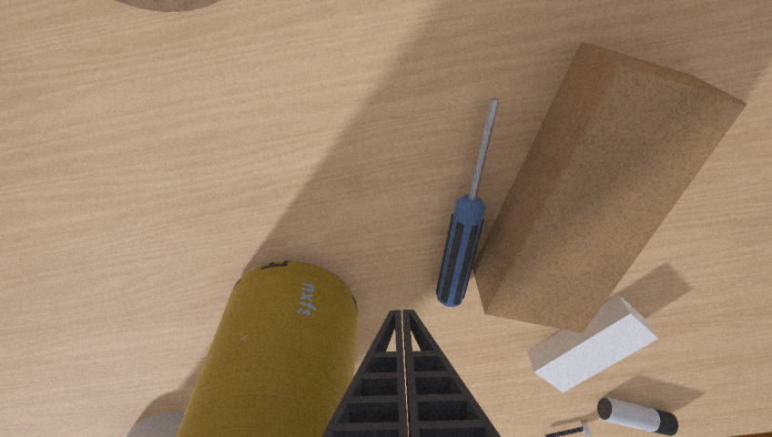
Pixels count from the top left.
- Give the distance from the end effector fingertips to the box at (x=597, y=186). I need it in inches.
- 3.5 inches
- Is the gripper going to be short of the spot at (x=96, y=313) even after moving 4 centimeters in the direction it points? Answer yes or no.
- Yes
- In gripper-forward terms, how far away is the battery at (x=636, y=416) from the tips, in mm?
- 72 millimeters
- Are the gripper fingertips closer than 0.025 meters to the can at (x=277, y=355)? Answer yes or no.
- No
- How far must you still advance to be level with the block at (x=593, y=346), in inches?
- 2.6 inches
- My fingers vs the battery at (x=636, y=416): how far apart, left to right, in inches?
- Right 5.9 inches
